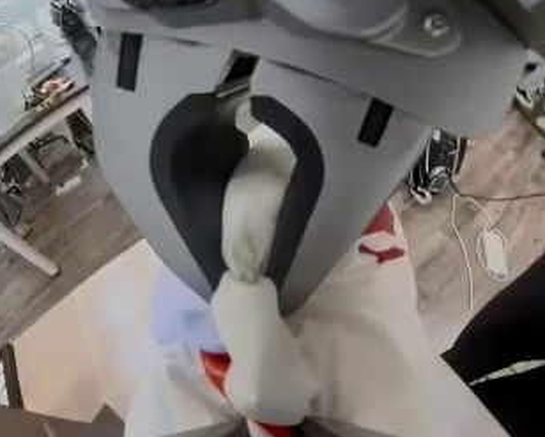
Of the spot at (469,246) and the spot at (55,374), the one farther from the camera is the spot at (469,246).
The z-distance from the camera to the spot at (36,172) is 1.89 m.
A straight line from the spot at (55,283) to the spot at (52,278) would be 0.07 m long.
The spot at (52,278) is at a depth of 1.28 m.
